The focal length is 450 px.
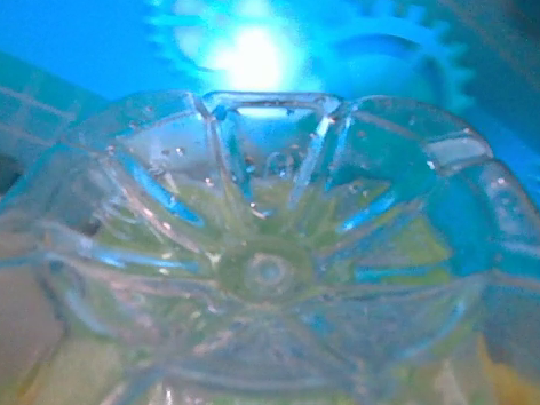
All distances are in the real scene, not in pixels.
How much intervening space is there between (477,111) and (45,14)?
47.8 cm

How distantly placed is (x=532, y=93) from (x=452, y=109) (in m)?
0.11

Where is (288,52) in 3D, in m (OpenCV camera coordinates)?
(0.018, -0.147, 0.431)

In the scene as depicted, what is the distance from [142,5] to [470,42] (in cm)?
34.6

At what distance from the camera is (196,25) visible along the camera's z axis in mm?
393

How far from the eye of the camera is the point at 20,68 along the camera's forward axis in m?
0.37

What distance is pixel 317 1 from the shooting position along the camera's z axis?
16.16 inches

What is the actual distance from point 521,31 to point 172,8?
1.256ft

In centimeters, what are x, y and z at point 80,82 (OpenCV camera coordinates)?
(-17.0, -10.7, 39.2)

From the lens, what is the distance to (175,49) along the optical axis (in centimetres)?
40.0

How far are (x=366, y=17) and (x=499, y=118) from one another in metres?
0.24

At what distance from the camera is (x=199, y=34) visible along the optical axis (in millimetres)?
398

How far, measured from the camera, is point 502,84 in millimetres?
529

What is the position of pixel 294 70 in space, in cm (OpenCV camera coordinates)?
(2.5, -13.2, 44.4)

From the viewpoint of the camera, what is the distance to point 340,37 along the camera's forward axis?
438mm

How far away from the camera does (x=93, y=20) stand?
1.201ft

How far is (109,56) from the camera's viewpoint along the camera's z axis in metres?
0.39

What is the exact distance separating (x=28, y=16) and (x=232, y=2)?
0.17 m

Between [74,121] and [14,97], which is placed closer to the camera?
[14,97]
